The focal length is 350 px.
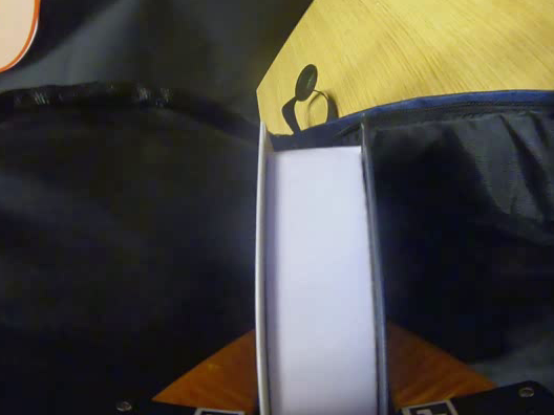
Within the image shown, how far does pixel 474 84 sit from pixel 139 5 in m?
0.424

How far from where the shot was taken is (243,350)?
10.6 cm

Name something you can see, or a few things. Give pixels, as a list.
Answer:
- open schoolbag [538,235]

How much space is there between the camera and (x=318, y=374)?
8.5cm

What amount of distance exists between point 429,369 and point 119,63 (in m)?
0.541

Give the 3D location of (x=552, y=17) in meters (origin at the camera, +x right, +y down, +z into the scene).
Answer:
(0.185, -0.144, 0.133)

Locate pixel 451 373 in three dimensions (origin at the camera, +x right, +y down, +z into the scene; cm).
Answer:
(4.9, 5.8, 7.8)

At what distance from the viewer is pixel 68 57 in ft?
1.238

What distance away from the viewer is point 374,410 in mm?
76

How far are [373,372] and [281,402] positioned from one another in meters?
0.028

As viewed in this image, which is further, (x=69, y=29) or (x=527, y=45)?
(x=69, y=29)

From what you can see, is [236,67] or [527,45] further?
[236,67]

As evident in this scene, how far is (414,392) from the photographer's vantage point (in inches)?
2.91

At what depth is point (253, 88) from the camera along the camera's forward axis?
600mm

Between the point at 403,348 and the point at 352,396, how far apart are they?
29 mm

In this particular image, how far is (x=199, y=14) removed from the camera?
401 mm

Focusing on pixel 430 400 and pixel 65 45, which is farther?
pixel 65 45

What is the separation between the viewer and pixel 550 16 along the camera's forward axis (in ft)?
0.440
